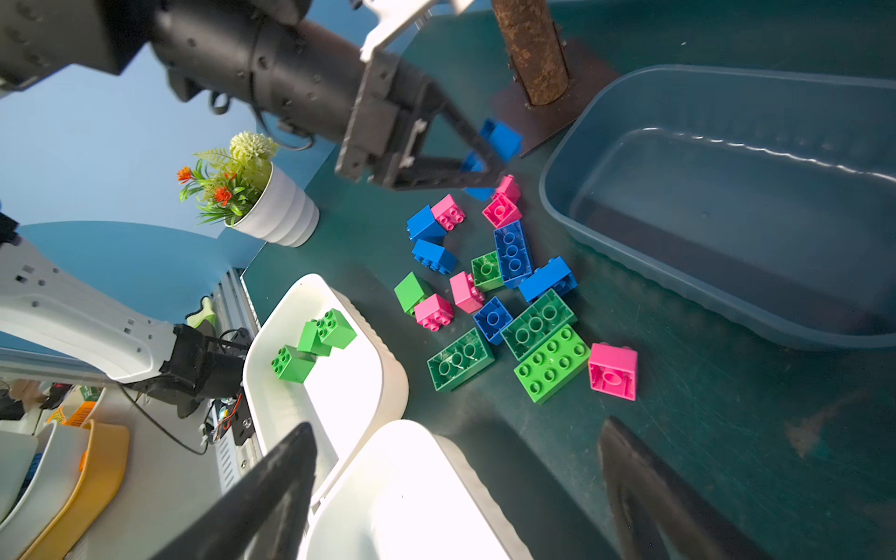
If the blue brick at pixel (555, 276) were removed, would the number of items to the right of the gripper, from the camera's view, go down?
Yes.
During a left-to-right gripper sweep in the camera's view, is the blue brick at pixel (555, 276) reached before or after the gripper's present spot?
After.
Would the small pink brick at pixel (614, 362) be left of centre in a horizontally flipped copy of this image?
Yes.
